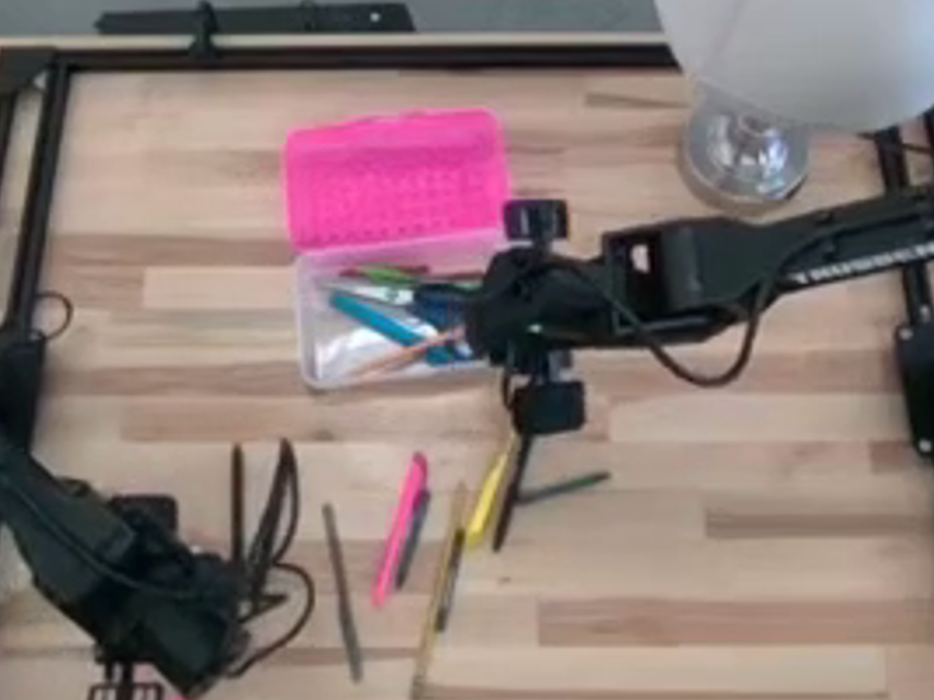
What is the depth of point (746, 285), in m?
0.71
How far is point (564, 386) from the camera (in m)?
0.88
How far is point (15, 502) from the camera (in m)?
0.70
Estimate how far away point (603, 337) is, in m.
0.80
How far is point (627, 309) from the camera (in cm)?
74.6
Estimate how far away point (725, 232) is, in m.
0.73
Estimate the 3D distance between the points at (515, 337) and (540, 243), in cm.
8.8
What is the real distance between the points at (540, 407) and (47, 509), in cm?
36.3
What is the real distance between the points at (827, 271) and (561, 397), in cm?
25.4
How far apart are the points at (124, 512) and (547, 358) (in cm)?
33.7
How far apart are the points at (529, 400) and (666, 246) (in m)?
0.19
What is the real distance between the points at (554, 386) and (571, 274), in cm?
16.3
